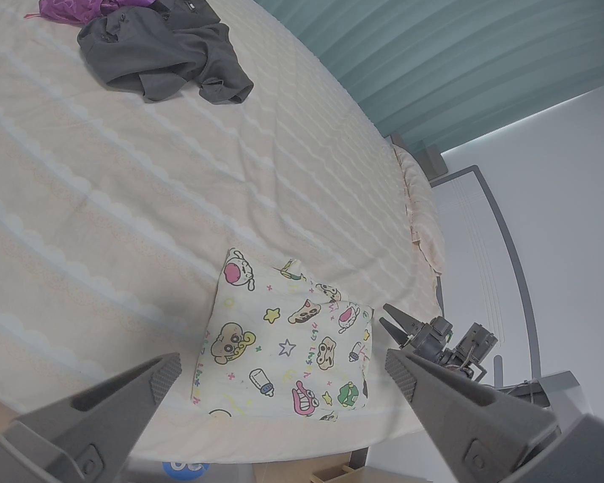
**How far into the scene is the surface at column 367, row 140, counting from the camera? Tell me briefly.**
95 cm.

**What's the distance from my viewpoint to the surface at column 361, row 222? Tell me briefly.**
About 60 cm from the camera.

**Is it the surface at column 216, row 420 or the surface at column 140, row 93 that's closer to the camera? Answer in a sentence.**
The surface at column 216, row 420 is in front.

**Given 50 cm, is the surface at column 227, row 310 nearer the camera than that?**
Yep.

**What's the length of the vector from the surface at column 367, row 140 to the surface at column 361, row 222? Tell me briefly.**
56 cm

**Estimate depth: the surface at column 193, row 342. Tell me briefly.**
Around 21 cm.

**Estimate the real-world distance between the surface at column 193, row 342 and the surface at column 216, row 420. Tell me briefly.**
Best guess: 10 cm.

**What's the range from the camera to the surface at column 228, row 353? Tell me briefly.**
22 cm from the camera.

